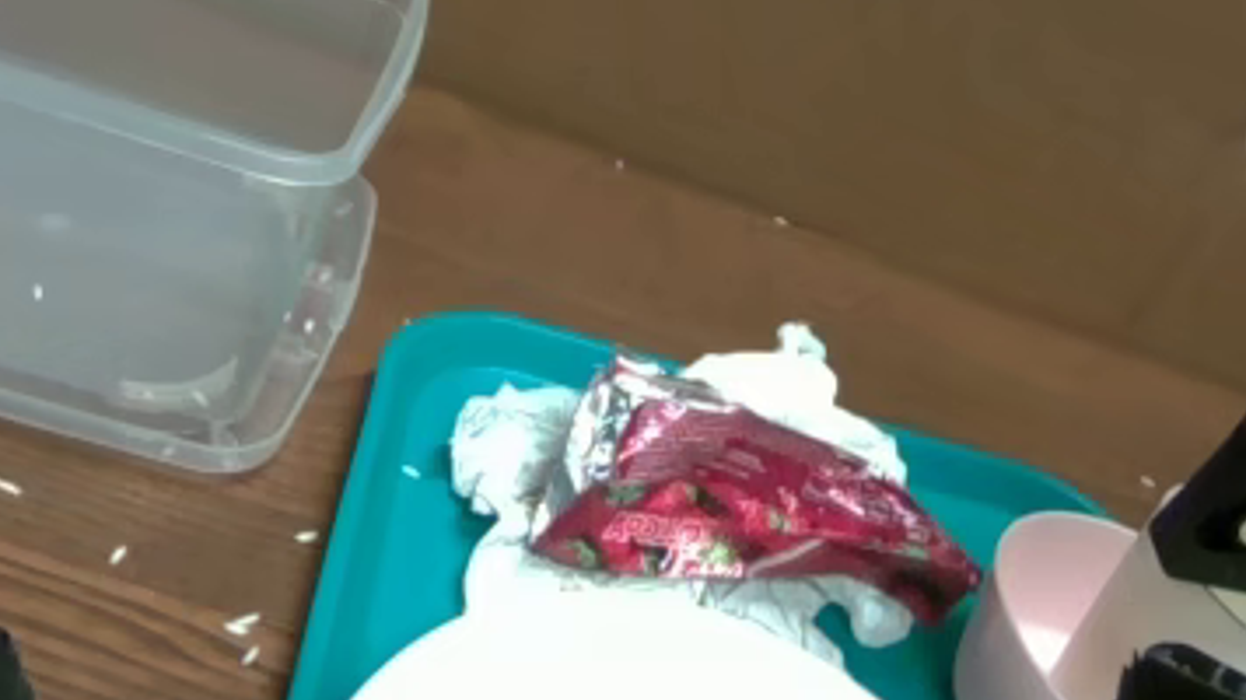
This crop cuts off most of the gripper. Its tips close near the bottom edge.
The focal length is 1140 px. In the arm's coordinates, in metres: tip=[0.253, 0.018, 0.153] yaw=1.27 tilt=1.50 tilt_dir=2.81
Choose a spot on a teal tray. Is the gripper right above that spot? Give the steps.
Teal tray: pixel (407, 530)
Going straight down, the gripper lands: below the image
Error right in the image ≈ 0.008 m
Error up in the image ≈ 0.185 m
Image right, in the arm's axes = (cos(yaw), sin(yaw)) = (cos(1.27), sin(1.27)) = (0.296, 0.955)
Image up, in the arm's axes = (-sin(yaw), cos(yaw)) = (-0.955, 0.296)
Move = error right · image right + error up · image up = 0.008 · (0.296, 0.955) + 0.185 · (-0.955, 0.296) = (-0.174, 0.062) m
Goal = tip + move = (0.253, 0.018) + (-0.174, 0.062) = (0.079, 0.080) m
Length of the move = √((-0.174)² + 0.062²) = 0.185 m
Lined up (within 0.02 m)? 0.185 ≥ 0.02, so no
